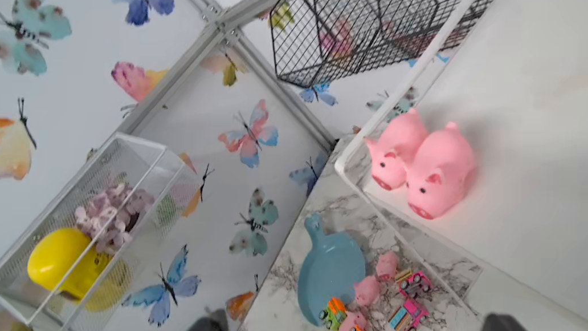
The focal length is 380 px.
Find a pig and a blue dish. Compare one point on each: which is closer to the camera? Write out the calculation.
Pig: at (444, 164), depth ≈ 20.0 cm
Blue dish: at (334, 266), depth ≈ 70.5 cm
Comparison: 20.0 < 70.5
Closer to the camera: pig
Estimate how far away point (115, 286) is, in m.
0.56
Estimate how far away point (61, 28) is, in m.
0.67
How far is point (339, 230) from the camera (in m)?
0.77
